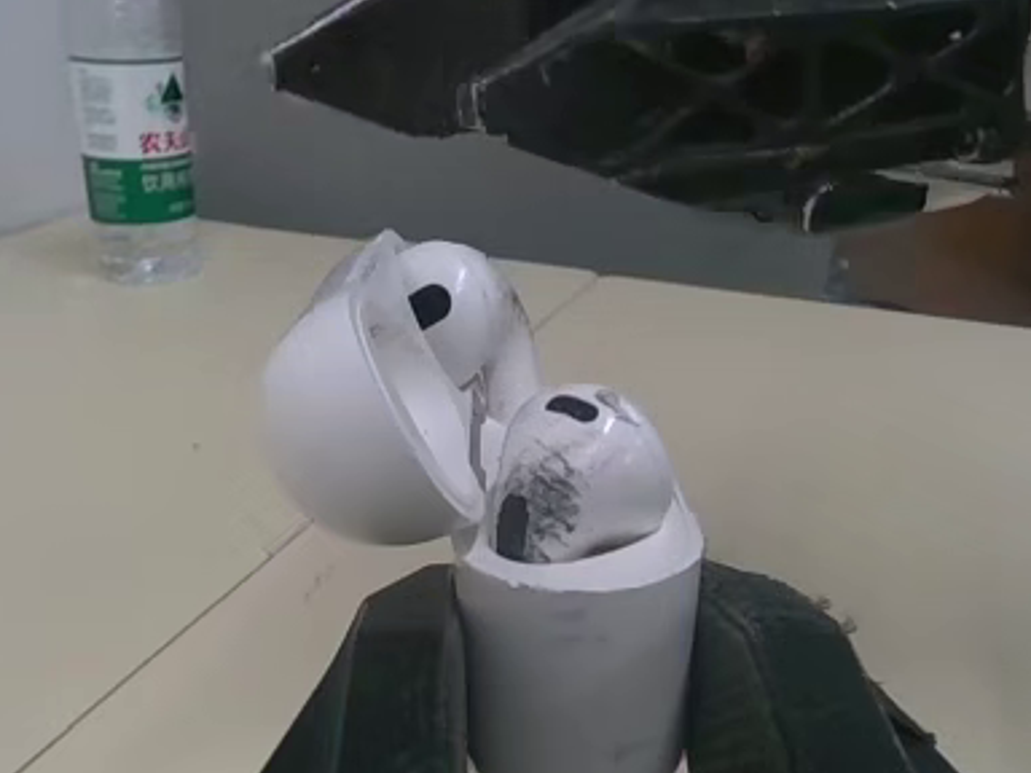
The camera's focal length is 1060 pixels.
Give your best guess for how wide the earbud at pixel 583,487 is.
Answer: Roughly 1.3cm.
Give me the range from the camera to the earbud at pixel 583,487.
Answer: Roughly 7.8cm from the viewpoint.
